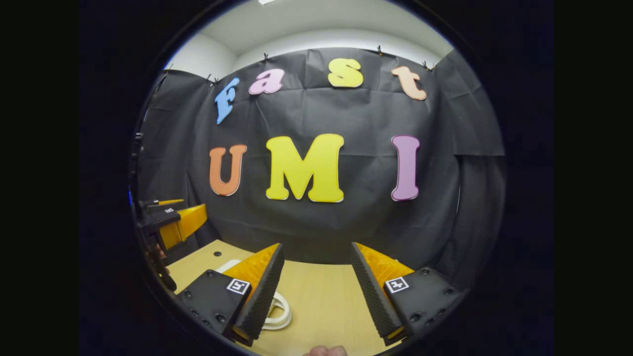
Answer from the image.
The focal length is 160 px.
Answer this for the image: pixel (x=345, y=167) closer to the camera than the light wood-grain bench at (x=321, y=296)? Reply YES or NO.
NO

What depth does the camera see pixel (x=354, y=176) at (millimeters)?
666

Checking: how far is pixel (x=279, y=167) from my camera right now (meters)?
0.768

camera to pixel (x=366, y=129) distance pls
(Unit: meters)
0.659

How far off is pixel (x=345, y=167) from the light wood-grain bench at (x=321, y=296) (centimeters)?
61.9

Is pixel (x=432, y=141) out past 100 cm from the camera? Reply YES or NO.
NO

